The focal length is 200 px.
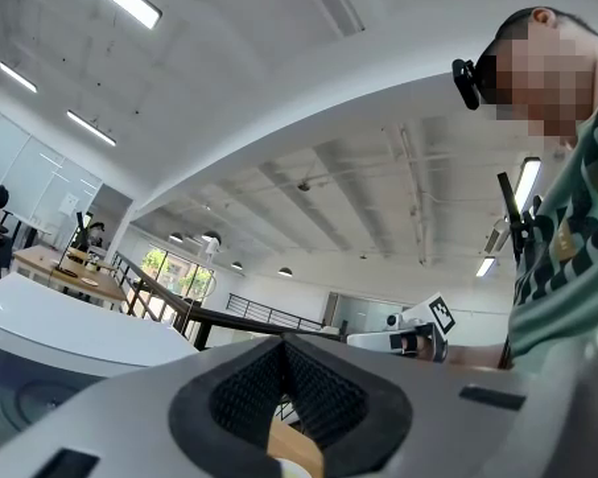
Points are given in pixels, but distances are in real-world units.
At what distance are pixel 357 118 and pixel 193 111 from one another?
3.22 meters

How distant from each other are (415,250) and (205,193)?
6.30 metres

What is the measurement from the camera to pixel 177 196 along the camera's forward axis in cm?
252.3

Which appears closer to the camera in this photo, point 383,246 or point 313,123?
point 313,123

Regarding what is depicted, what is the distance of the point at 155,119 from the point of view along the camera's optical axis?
3040mm

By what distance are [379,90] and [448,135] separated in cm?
212.4

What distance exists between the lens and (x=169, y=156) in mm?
4053

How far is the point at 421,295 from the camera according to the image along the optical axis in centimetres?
525.7

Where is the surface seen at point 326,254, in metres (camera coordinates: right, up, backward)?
(0.973, -0.533, -6.963)

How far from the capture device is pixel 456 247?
171.72 inches

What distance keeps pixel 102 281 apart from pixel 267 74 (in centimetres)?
301.6

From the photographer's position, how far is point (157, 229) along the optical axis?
574.6cm

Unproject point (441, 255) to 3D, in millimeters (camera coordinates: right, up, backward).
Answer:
(3813, -446, -4810)

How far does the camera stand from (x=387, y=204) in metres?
3.99

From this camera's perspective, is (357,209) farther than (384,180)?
Yes

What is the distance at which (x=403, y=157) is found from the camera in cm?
249.2

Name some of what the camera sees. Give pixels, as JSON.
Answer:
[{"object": "microwave", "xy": [50, 328]}]

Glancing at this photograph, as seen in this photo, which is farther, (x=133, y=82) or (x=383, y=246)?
(x=383, y=246)
